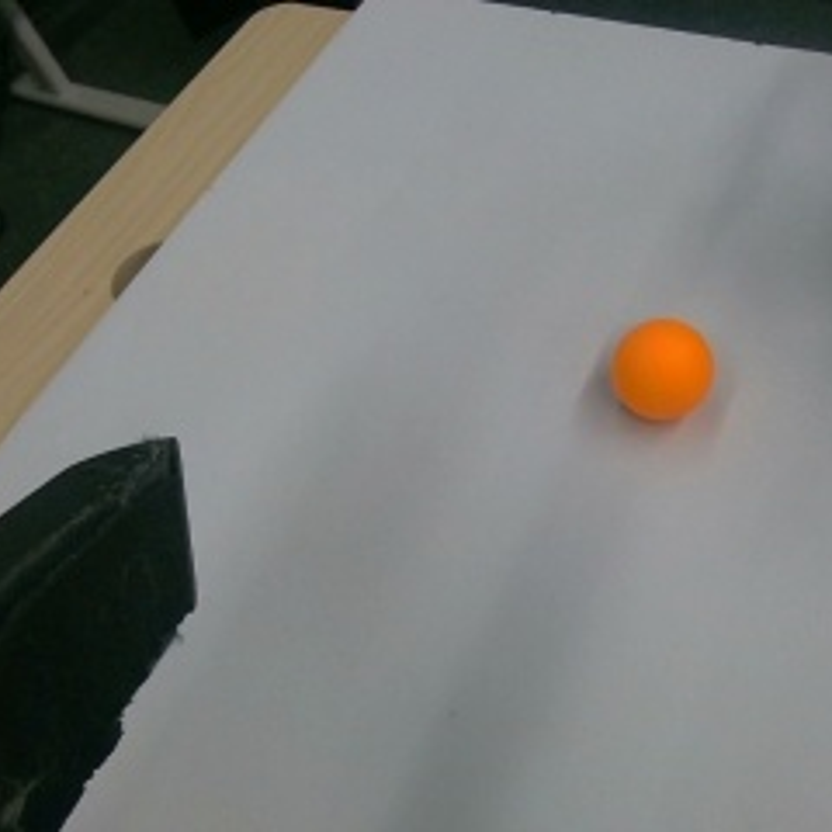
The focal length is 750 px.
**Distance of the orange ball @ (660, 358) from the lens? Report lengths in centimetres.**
28

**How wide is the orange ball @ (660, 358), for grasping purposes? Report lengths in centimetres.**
4

